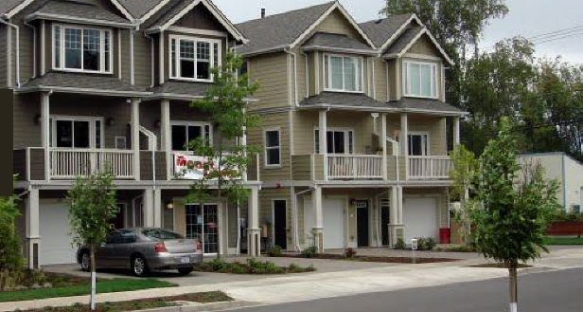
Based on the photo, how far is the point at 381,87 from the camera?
42.5 m

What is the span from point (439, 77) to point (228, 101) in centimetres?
1815

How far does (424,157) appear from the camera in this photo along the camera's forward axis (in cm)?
4200

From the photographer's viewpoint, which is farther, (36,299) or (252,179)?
(252,179)

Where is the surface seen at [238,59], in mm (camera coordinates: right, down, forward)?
(-1684, -3039, 29031)

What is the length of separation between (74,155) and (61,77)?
8.86 ft

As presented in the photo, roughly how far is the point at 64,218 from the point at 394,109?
50.5 feet

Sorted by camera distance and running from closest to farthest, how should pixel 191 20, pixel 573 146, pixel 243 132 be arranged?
1. pixel 243 132
2. pixel 191 20
3. pixel 573 146

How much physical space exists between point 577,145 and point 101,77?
5663 cm

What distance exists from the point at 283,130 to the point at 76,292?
18.3 meters

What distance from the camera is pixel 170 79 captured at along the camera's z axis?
3419cm

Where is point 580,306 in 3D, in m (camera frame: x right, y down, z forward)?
(5.89, 3.07, 18.80)

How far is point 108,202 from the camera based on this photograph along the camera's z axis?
734 inches

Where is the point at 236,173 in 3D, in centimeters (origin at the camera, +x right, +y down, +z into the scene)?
(-176, 54, 2938)

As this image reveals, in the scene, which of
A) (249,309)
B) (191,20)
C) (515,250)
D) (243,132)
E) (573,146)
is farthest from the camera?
(573,146)

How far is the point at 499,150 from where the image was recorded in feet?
42.8

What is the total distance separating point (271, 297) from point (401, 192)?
794 inches

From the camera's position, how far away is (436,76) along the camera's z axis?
4425cm

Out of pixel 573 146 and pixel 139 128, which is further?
pixel 573 146

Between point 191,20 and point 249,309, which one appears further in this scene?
point 191,20

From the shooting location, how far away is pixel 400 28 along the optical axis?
43188mm

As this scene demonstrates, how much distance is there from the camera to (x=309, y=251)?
35594mm

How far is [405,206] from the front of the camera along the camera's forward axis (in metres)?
43.5
